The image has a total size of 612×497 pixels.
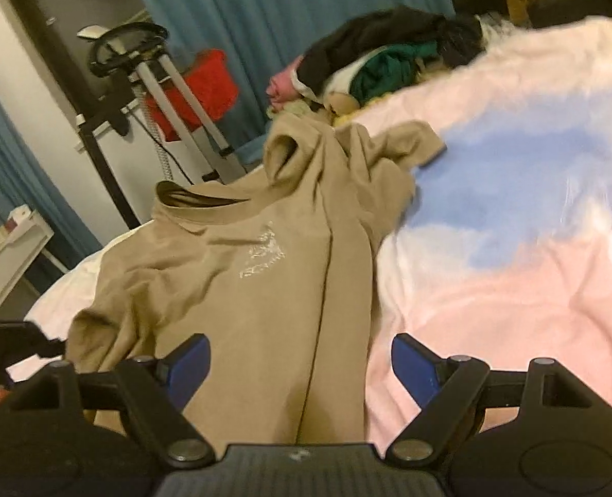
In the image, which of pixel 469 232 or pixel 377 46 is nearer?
pixel 469 232

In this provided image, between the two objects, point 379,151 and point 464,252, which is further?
point 379,151

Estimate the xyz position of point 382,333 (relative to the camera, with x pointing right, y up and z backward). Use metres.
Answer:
(0.050, -0.056, -0.243)

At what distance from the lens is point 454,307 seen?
23.4 centimetres

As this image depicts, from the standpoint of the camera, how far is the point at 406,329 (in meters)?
0.240

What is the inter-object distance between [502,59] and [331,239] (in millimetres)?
431

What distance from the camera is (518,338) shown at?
19.4 cm

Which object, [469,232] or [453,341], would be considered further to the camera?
[469,232]

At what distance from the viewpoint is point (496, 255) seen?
9.74 inches

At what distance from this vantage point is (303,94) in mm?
1191

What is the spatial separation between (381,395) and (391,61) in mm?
1030

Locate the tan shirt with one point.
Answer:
(243, 259)

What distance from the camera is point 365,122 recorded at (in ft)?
1.711

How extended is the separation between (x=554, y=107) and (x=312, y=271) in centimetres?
31.8

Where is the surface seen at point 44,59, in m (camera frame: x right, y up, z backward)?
(-1.285, 0.937, -1.390)

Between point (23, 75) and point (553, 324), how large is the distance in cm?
206.6

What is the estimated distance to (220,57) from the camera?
1046 millimetres

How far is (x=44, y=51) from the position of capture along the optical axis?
137.2cm
